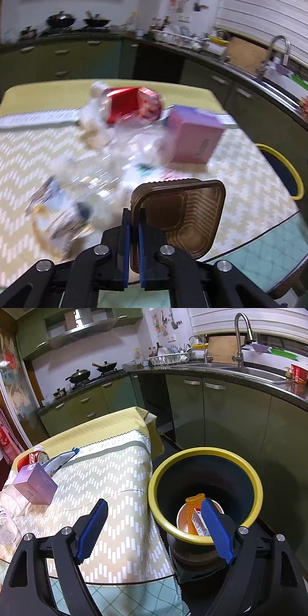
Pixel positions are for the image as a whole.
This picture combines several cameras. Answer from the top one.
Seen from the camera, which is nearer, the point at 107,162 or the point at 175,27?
the point at 107,162

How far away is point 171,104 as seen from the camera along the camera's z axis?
473mm

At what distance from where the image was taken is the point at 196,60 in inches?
42.68

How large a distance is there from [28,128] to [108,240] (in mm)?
312

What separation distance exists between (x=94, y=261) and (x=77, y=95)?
1.403 ft

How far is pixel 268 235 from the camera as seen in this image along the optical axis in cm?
21.9

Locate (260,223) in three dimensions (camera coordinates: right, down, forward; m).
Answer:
(0.169, 0.102, 0.234)

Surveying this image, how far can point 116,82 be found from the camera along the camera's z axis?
0.48m

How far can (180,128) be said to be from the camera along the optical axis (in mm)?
254

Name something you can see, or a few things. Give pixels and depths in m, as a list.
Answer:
- brown plastic tray [181,209]: 0.132 m

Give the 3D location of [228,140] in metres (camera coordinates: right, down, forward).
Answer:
(0.174, -0.034, 0.401)

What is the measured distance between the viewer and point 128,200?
0.532 ft

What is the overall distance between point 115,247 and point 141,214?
0.105 feet

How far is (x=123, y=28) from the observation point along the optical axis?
1988 millimetres

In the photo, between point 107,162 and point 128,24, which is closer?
point 107,162

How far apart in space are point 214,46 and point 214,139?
1.63 m

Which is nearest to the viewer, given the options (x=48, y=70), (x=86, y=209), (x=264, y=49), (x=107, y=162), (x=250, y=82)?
(x=86, y=209)

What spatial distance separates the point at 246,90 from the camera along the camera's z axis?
880 mm
